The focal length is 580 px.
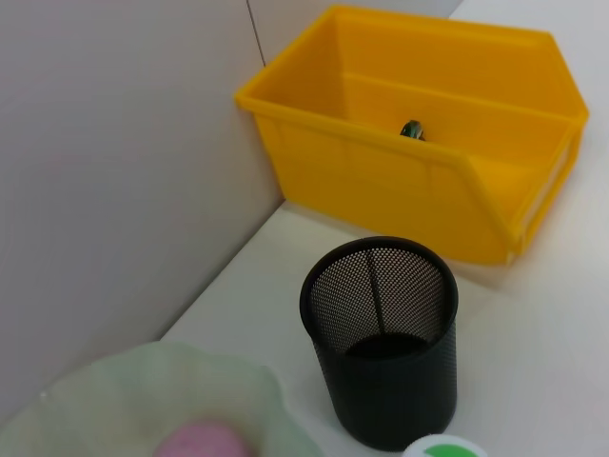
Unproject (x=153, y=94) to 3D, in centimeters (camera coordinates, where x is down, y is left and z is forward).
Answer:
(-8.9, 9.4, 38.0)

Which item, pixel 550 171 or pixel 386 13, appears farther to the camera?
pixel 386 13

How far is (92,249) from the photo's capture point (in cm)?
37.6

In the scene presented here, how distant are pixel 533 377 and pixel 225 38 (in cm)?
30.9

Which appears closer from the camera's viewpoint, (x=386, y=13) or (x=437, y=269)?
(x=437, y=269)

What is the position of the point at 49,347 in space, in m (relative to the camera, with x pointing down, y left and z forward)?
(0.073, 0.157, 0.370)

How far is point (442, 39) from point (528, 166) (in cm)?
12.7

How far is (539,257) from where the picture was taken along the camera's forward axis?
0.431 metres

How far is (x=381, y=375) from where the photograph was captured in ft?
0.947

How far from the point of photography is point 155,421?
0.378 m

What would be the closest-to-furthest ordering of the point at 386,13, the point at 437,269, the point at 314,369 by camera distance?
the point at 437,269 < the point at 314,369 < the point at 386,13

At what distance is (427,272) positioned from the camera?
331 mm

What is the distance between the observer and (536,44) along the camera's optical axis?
0.416 metres

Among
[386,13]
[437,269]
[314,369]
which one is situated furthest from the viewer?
[386,13]

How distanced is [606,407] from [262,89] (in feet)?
1.048

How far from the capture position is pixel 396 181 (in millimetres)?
405

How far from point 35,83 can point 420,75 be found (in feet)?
0.999

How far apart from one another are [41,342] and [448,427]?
0.257m

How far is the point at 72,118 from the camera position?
0.339 meters

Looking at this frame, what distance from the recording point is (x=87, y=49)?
0.334 meters

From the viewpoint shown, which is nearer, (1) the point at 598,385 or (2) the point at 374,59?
(1) the point at 598,385

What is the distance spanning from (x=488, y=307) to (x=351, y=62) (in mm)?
250

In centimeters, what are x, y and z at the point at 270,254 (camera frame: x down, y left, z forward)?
(2.0, 2.3, 48.8)
